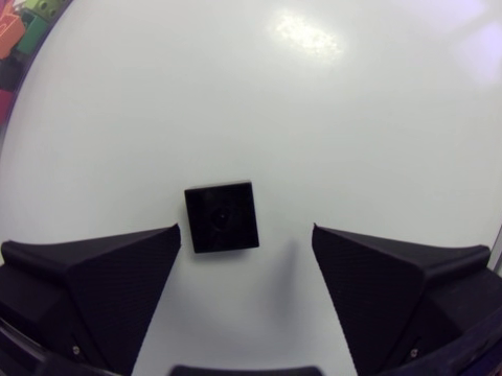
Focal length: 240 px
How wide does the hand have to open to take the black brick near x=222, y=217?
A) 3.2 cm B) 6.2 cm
A) 3.2 cm
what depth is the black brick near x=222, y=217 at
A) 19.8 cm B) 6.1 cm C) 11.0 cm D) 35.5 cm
C) 11.0 cm
